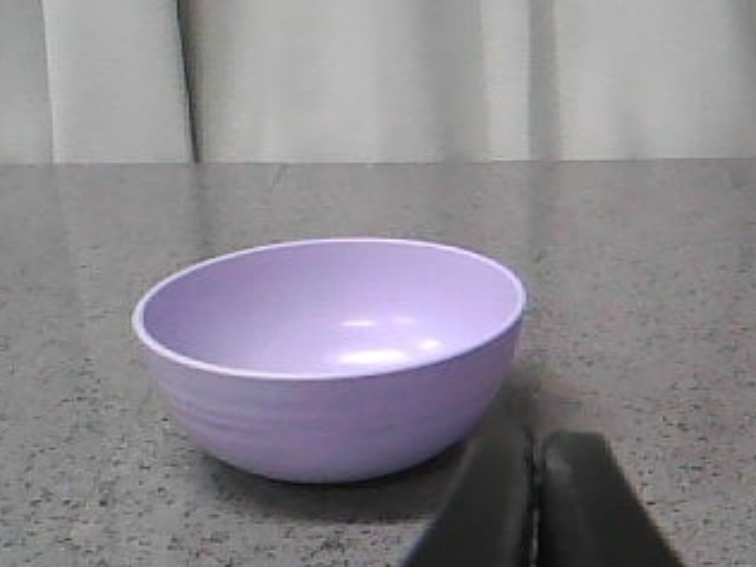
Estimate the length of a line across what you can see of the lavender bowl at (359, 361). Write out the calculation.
True size ≈ 11.7 cm
Opposite edges: (144, 361), (510, 361)
Size in pixels = 510 - 144 = 366 px
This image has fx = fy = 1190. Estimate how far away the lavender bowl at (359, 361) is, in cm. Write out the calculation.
Depth = focal length * true size / size in pixels = 1190 * 11.7 / 366 = 38.0 cm
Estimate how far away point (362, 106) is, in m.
0.841
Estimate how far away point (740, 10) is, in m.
0.832
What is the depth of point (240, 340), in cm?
44.9
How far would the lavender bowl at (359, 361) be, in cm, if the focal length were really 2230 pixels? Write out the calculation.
Depth = focal length * true size / size in pixels = 2230 * 11.7 / 366 = 71.3 cm
